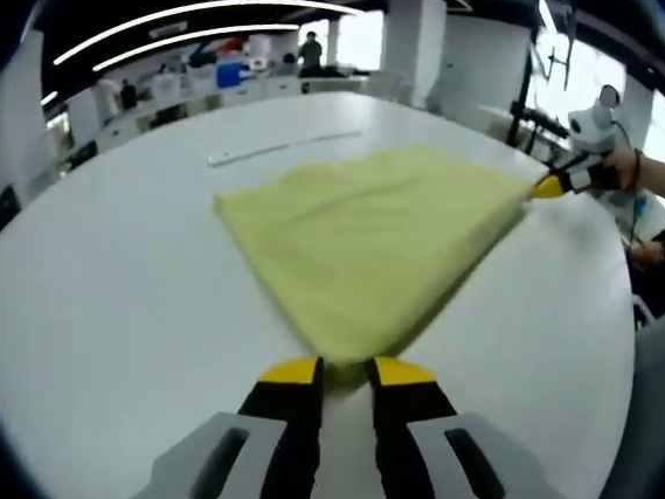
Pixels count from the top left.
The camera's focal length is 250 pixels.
the surface at x=305, y=110 ↔ the surface at x=503, y=297 distance (millimeters): 673
the surface at x=158, y=328 range from camera (millimeters): 133
range delta the surface at x=332, y=207 minus the surface at x=401, y=274 (millimeters): 64
the surface at x=305, y=110 distance from viewpoint (millimeters): 628
measured distance the surface at x=526, y=296 to the surface at x=401, y=274 (millimeters): 117
